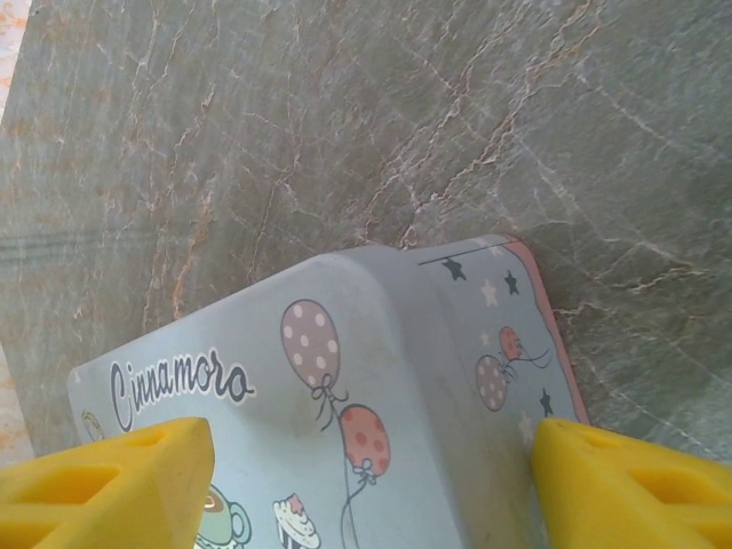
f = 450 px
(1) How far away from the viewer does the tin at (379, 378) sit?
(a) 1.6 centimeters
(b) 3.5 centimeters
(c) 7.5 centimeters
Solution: (c)
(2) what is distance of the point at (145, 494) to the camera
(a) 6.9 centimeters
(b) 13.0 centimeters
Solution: (a)
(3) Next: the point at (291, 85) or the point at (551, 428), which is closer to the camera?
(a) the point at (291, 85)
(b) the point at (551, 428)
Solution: (b)
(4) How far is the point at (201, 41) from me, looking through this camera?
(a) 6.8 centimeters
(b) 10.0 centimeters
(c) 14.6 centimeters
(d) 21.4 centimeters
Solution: (d)
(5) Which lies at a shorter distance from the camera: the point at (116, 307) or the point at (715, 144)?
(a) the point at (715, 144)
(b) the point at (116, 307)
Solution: (a)
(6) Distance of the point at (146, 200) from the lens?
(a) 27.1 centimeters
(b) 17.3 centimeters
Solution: (a)
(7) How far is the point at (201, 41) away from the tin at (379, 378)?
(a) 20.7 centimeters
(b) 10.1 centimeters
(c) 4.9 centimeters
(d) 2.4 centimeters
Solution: (a)
